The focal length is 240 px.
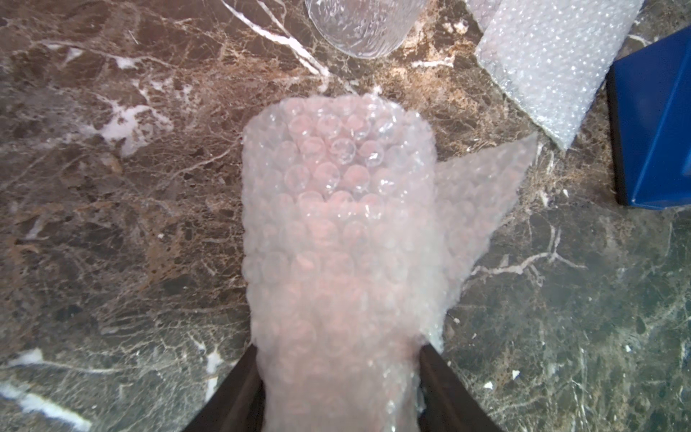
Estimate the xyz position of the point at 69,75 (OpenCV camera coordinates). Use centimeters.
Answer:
(-14.4, -6.7, 12.9)

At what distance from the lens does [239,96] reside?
15.4 centimetres

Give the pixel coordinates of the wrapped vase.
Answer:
(337, 223)

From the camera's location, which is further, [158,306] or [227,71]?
[227,71]

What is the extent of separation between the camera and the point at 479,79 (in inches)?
8.49

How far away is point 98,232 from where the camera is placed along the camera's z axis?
0.126 m

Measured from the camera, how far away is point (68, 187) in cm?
12.4

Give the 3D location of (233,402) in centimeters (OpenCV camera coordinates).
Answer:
(-2.8, 4.8, 6.4)

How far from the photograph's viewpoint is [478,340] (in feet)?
0.618

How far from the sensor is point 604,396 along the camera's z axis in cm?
22.3

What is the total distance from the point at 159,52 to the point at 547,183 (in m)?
0.321

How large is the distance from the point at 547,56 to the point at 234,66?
0.279 m

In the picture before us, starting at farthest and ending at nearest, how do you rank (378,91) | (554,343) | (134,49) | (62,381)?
(554,343)
(378,91)
(134,49)
(62,381)

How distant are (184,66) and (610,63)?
392 mm

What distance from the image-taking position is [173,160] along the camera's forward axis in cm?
14.0

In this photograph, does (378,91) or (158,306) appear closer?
(158,306)

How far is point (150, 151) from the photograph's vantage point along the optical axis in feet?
0.449
